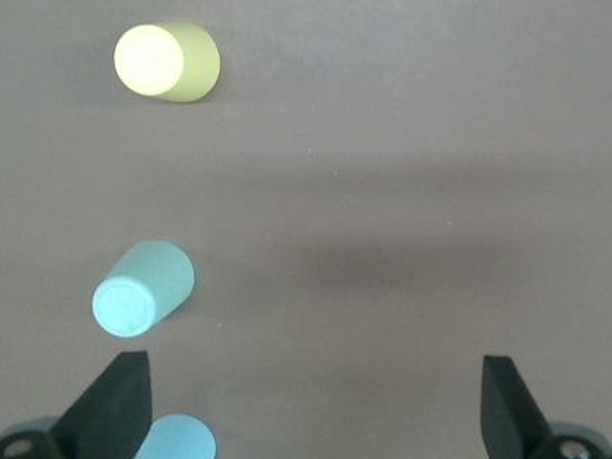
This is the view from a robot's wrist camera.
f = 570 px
- real length of the light blue cup at (149, 283): 0.10 m
- the yellow cup at (166, 59) breadth: 0.06 m
- breadth of the light blue cup at (149, 283): 0.06 m
- direct distance the light blue cup at (149, 283)–the yellow cup at (166, 59): 0.20 m
